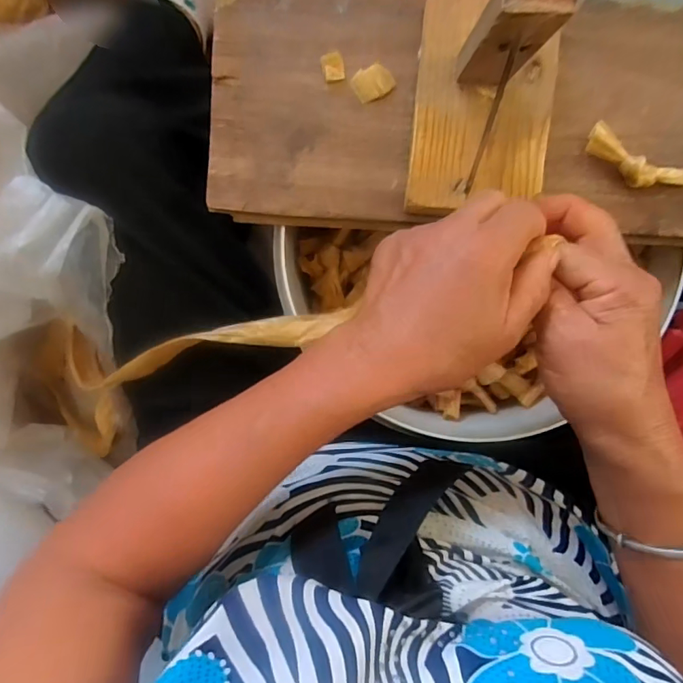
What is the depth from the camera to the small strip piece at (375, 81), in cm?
34.0
